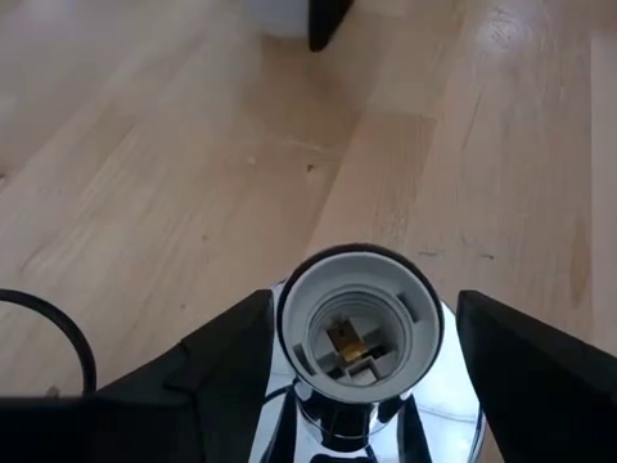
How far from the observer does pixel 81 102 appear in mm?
272

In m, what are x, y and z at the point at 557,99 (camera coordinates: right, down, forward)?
(0.154, -0.082, 0.251)

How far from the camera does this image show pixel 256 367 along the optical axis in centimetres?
8.8

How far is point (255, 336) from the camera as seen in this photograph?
0.282 feet

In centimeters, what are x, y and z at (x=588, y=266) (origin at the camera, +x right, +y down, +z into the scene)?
(13.2, 1.7, 19.0)

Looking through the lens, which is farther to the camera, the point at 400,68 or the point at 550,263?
the point at 400,68

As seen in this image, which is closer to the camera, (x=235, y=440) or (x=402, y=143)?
(x=235, y=440)

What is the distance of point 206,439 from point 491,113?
24.6 cm

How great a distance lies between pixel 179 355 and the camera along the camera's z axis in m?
0.070

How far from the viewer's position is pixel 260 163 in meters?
0.237

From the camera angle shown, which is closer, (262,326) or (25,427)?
(25,427)

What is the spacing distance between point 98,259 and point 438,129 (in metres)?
0.199

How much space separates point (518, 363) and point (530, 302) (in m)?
0.123

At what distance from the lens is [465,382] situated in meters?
0.165

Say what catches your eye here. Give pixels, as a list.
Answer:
- chrome lamp socket [360, 326]

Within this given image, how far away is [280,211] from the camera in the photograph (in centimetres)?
21.9

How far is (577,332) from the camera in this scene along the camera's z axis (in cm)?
17.4

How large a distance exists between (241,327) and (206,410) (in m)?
0.021
